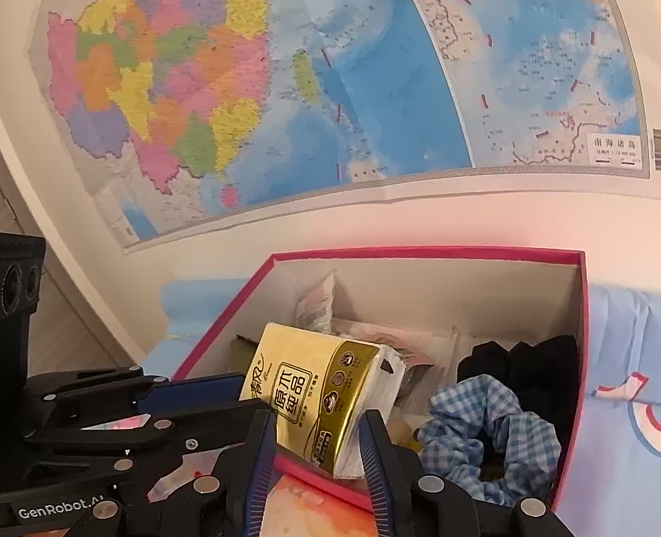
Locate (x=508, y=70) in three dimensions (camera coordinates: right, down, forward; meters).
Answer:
(0.111, -0.131, 0.170)

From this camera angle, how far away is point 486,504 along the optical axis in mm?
62

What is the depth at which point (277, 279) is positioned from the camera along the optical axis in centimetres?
34.6

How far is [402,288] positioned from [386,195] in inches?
3.08

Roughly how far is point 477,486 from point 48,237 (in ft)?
5.17

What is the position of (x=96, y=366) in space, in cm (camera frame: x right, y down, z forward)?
(-102.6, 38.3, 119.9)

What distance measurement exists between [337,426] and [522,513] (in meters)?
0.07

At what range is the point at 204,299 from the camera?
1.712 ft

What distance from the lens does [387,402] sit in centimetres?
12.5

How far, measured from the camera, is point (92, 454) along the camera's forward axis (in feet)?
0.28

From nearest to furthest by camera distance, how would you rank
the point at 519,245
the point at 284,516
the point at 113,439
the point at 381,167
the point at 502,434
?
the point at 113,439, the point at 502,434, the point at 284,516, the point at 519,245, the point at 381,167

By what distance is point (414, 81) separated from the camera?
0.21 metres

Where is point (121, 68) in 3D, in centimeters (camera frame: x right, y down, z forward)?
(-27.1, -28.8, 34.4)

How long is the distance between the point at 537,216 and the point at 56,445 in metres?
0.30

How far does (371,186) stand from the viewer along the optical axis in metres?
0.28

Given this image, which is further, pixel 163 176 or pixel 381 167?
pixel 163 176

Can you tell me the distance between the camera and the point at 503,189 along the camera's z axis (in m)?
0.22

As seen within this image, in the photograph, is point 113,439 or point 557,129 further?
point 557,129

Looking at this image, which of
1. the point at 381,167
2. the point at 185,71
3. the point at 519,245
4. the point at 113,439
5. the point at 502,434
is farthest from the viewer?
the point at 185,71

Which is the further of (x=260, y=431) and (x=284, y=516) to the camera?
(x=284, y=516)

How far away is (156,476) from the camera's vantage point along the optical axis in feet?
0.30

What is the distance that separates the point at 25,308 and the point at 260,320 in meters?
0.23

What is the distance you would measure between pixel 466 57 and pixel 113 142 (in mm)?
526
